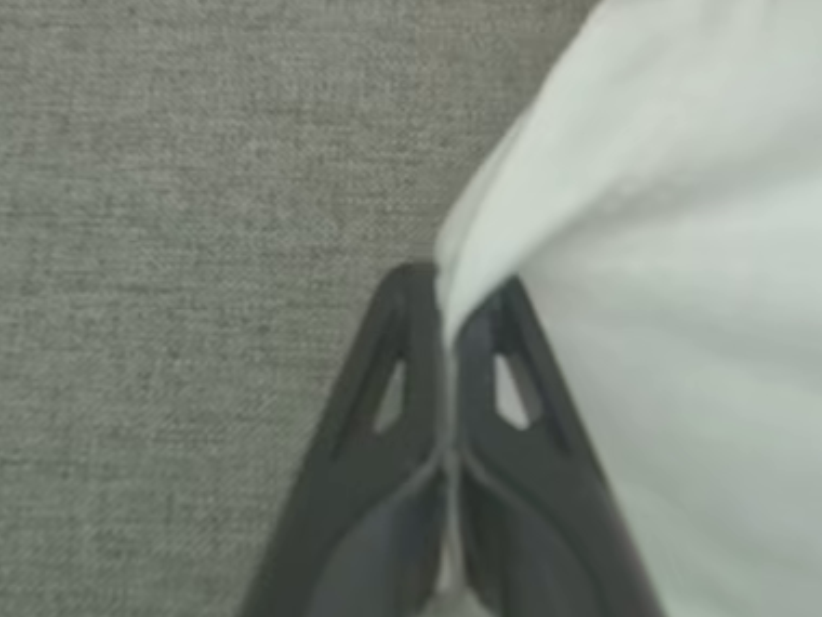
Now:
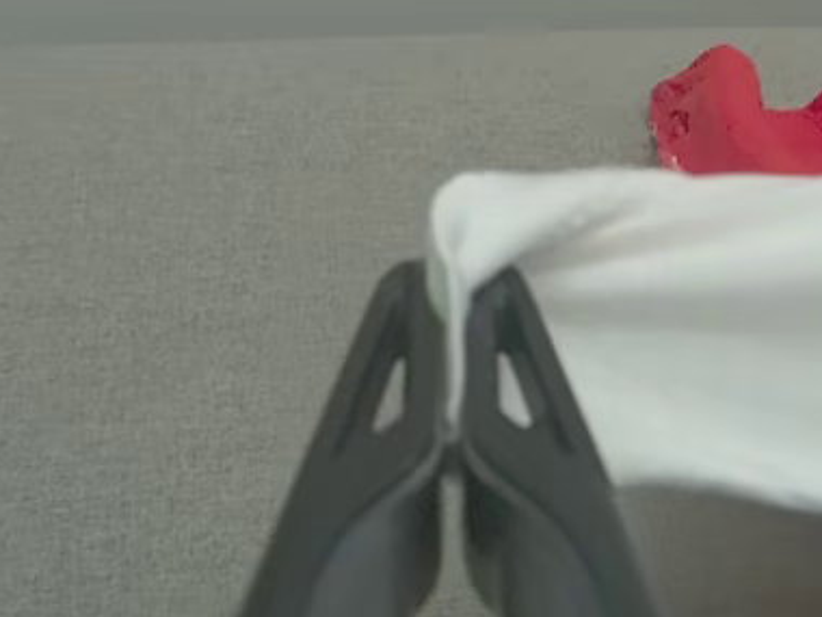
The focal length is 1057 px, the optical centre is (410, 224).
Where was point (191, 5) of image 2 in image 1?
out of view
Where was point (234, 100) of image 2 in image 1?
out of view
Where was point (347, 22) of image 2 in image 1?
out of view
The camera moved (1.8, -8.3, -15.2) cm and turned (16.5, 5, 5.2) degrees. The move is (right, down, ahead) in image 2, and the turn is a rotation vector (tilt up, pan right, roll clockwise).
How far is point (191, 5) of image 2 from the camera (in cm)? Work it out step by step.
In image 1: out of view, so can't triangulate
Depth ≈ 74.5 cm
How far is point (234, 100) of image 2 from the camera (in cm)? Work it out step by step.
In image 1: out of view, so can't triangulate
Depth ≈ 46.7 cm
